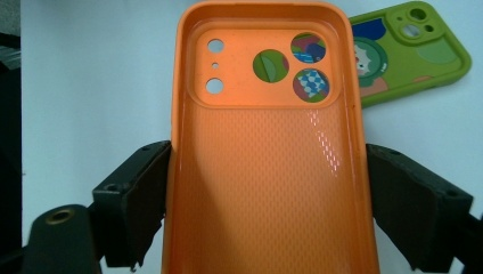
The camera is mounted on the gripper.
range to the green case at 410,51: 19 centimetres
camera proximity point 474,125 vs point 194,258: Point 194,258
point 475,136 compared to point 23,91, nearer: Point 475,136
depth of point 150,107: 19 centimetres
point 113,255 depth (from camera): 6 centimetres
